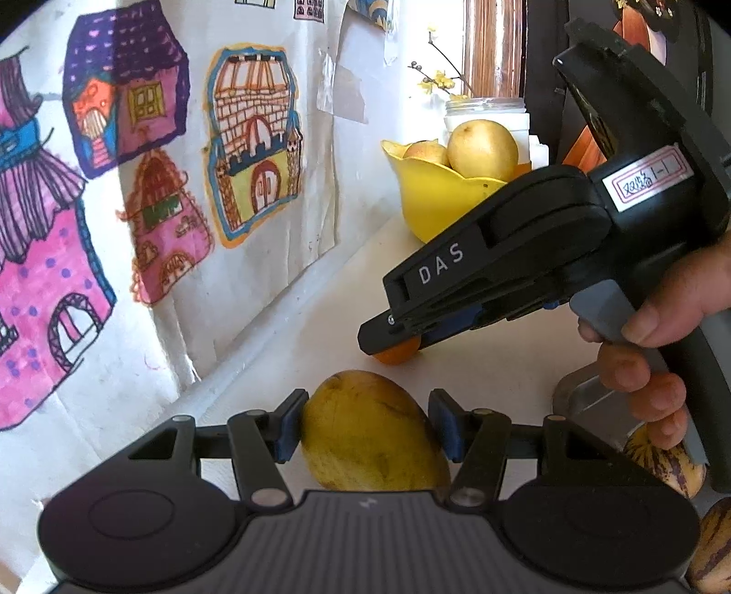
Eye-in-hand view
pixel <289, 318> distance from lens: 23.5 cm
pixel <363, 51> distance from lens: 23.4 cm
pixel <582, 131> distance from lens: 52.7 cm
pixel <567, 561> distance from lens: 3.6 cm
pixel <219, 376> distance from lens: 17.3 cm
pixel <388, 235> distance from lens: 35.7 cm
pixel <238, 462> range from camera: 7.2 cm
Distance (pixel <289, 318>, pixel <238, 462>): 16.9 cm
